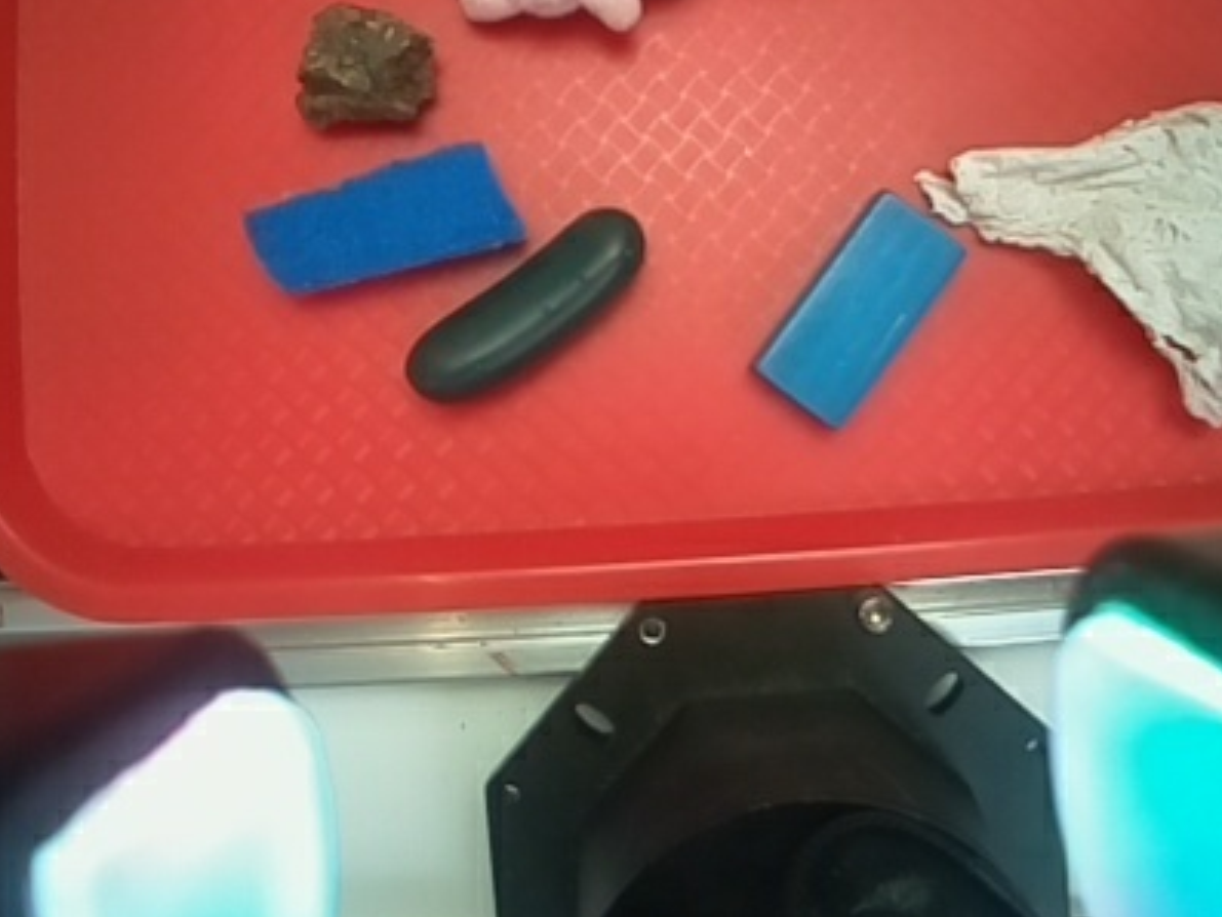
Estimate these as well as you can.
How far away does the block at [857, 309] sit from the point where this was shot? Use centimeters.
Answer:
26.9
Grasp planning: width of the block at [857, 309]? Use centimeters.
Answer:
2.9
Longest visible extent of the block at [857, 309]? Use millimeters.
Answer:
61
